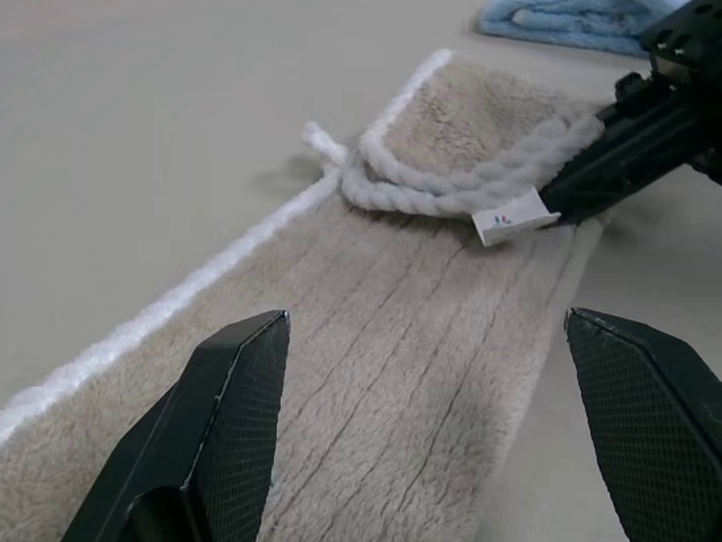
**Is it the case that the spot at pixel column 688, row 495 is closer to the camera than the spot at pixel column 254, row 309? Answer yes or no.**
yes

**Which is nearest the camera out of the spot at pixel column 473, row 474 and the spot at pixel column 589, row 325? Answer in a sentence.**
The spot at pixel column 589, row 325 is in front.

**Depth of the spot at pixel column 370, row 367 from the viewer? No need to be exact. Tell me briefly.**
Depth: 151 mm.

**Length of the straight line joining the spot at pixel column 589, row 325 and the spot at pixel column 473, row 474? No need to be exact. Tell me briefly.**
About 54 mm, straight-line.

